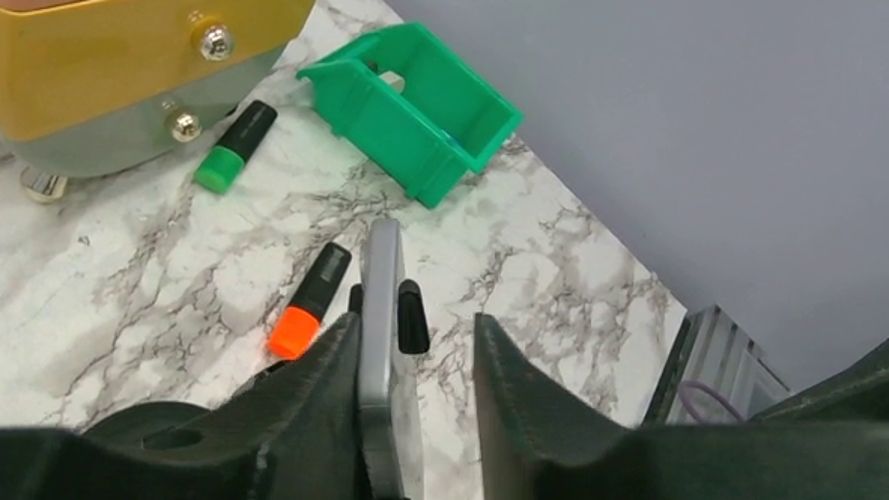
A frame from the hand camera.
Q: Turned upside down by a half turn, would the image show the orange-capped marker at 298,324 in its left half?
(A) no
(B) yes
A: A
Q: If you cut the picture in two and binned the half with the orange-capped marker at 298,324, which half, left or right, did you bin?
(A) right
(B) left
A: B
